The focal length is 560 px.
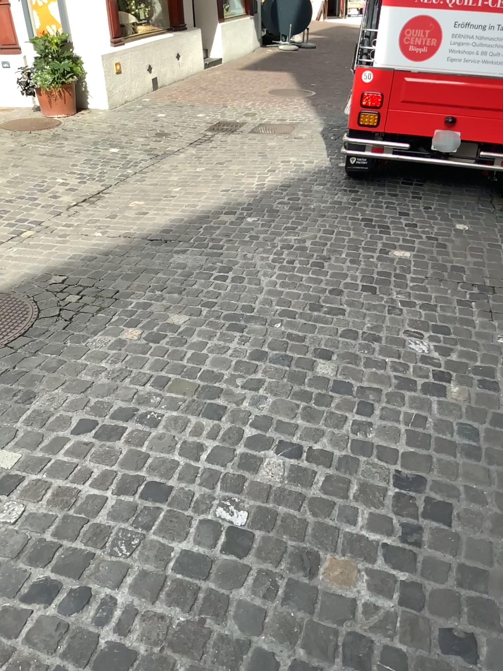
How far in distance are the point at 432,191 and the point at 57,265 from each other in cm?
312

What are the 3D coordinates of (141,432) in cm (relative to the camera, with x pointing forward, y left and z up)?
(213, 42, -40)

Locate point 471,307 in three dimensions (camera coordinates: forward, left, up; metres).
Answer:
(3.03, -1.21, 0.12)

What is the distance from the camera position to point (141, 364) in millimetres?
2525

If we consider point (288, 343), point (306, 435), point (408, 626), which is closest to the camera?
point (408, 626)

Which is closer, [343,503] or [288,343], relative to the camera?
[343,503]

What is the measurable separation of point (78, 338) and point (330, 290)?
4.55 feet

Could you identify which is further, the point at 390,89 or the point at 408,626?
the point at 390,89

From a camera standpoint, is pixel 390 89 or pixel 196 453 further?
pixel 390 89

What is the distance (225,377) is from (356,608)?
44.5 inches

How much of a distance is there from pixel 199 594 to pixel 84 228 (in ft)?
10.3

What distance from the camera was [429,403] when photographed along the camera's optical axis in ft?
7.58

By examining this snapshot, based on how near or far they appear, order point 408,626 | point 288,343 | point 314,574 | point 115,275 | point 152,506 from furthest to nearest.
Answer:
1. point 115,275
2. point 288,343
3. point 152,506
4. point 314,574
5. point 408,626

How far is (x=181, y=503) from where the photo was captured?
1.84 m

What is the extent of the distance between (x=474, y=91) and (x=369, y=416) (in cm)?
284

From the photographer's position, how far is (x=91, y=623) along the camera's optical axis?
1486mm

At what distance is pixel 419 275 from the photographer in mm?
3361

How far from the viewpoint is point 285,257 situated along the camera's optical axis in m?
3.54

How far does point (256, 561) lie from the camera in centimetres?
166

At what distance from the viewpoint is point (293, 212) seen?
4.26m

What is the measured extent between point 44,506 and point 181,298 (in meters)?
1.48

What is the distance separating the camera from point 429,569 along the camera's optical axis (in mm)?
1651

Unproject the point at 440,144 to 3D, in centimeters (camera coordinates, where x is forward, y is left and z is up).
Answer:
(411, -140, 136)
